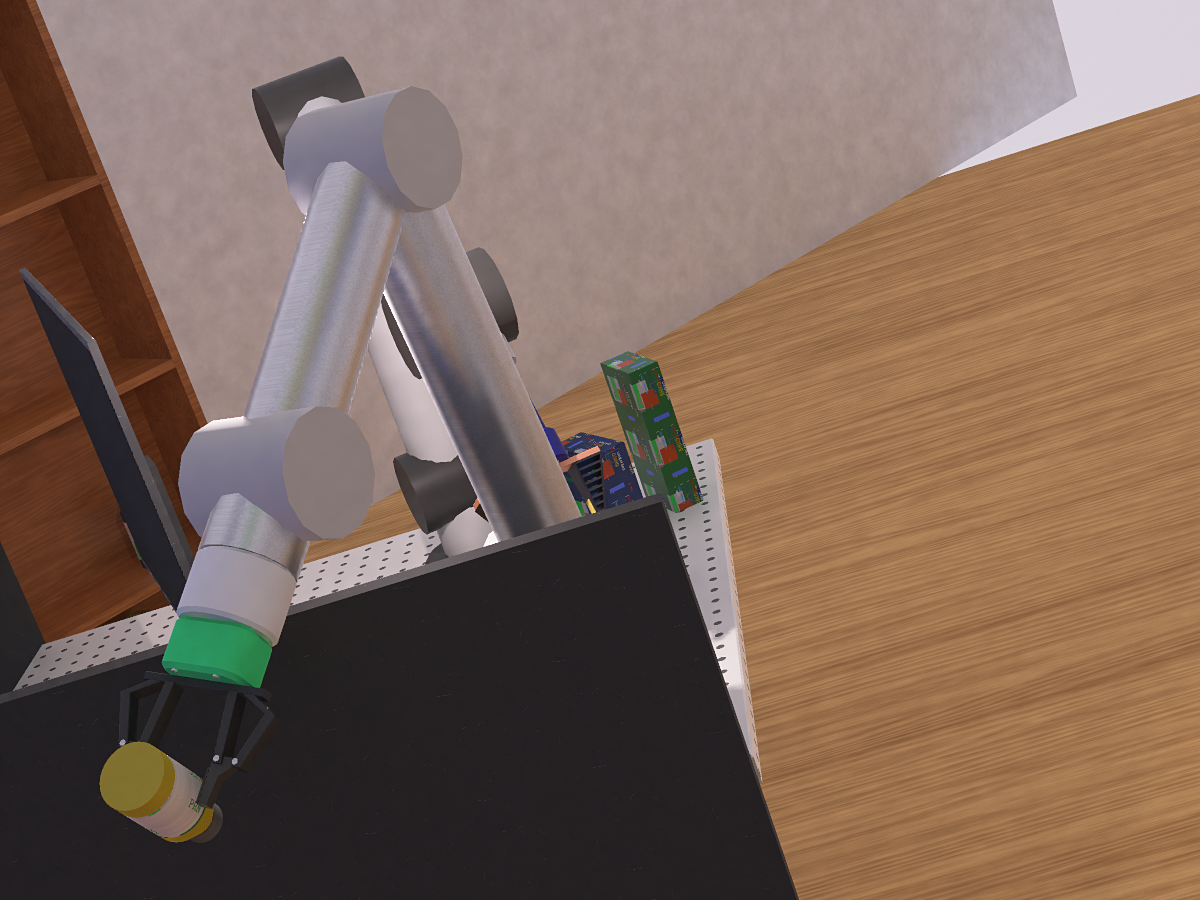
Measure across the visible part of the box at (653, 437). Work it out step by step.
Real size ~ 18.9 cm
Opposite edges: (625, 352), (679, 511)
Size in pixels = sqrt((679 - 625)**2 + (511 - 352)**2) = 168 px
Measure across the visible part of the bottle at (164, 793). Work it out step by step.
Real size ~ 4.7 cm
Opposite edges: (143, 825), (183, 766)
Size in pixels = sqrt((183 - 143)**2 + (825 - 766)**2) = 71 px
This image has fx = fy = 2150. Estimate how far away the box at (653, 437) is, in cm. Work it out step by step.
Distance = focal length * real size / size in pixels = 2150 * 18.9 / 168 = 241.9 cm
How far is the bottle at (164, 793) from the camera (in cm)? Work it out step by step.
Distance = focal length * real size / size in pixels = 2150 * 4.7 / 71 = 142.3 cm
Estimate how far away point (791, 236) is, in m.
6.198
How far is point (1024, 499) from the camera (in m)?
4.026
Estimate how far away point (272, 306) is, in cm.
512.1
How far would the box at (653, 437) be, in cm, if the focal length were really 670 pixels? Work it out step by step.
Distance = focal length * real size / size in pixels = 670 * 18.9 / 168 = 75.4 cm
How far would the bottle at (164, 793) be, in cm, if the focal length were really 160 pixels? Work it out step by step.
Distance = focal length * real size / size in pixels = 160 * 4.7 / 71 = 10.6 cm
